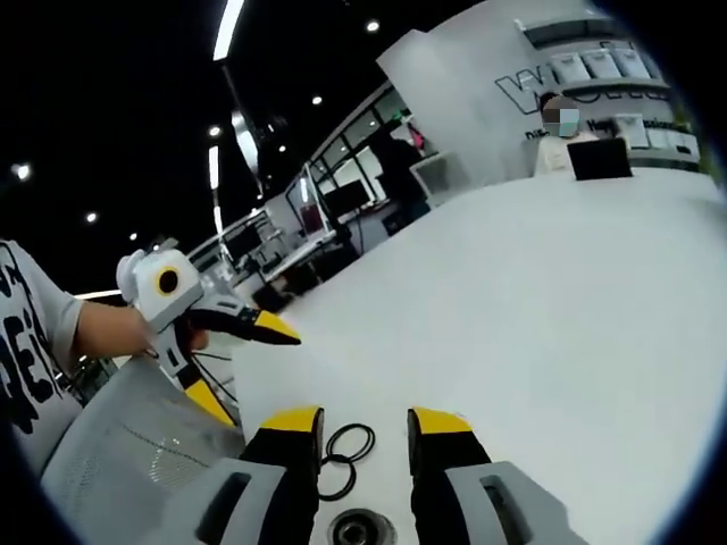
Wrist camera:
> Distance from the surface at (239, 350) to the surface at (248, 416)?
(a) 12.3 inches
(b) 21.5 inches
a
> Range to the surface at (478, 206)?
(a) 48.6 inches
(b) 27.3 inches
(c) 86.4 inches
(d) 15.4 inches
b
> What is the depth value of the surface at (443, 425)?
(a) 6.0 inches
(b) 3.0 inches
b
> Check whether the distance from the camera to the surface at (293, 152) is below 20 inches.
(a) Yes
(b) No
b
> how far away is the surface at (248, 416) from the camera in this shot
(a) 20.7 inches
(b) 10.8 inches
b
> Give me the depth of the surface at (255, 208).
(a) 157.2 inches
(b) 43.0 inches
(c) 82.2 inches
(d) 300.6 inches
a
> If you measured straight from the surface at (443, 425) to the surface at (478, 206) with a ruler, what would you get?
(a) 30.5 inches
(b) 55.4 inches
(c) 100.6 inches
a
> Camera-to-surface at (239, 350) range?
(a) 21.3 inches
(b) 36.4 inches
a
